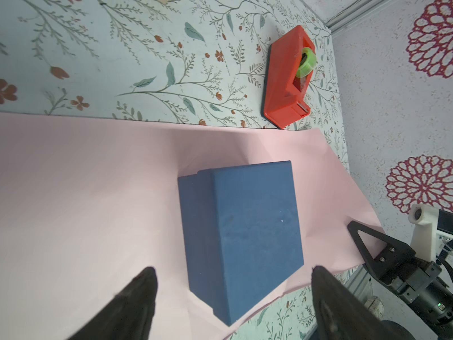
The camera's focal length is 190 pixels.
Q1. distance from fingertips to the red tape dispenser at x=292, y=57?
A1. roughly 13.3 inches

Q2. the paper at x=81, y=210 less than 10 inches from the end effector fingertips
A2. yes

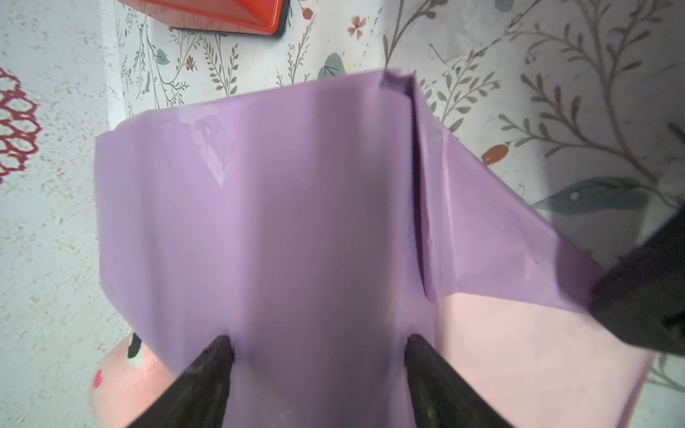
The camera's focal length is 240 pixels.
Q3. distance from fingertips to the plush toy?
A3. roughly 9.6 inches

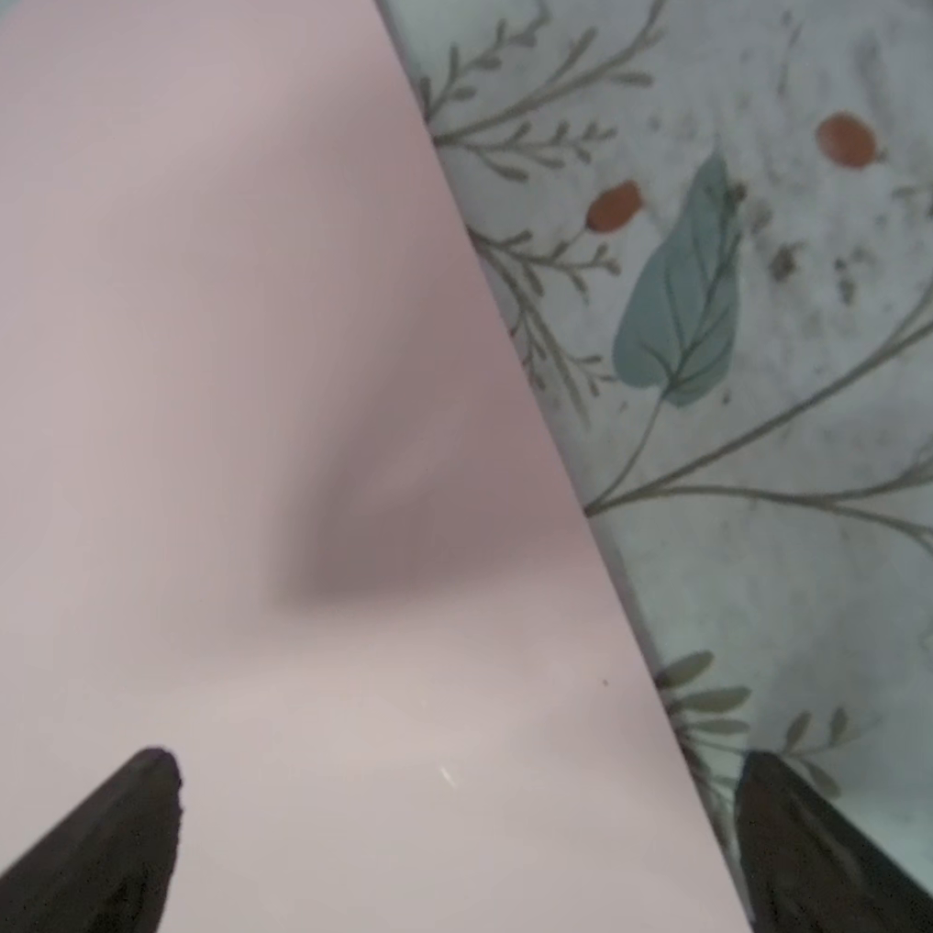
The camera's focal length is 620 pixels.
Q4. distance from fingertips to the paper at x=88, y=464?
A4. roughly 3.7 inches

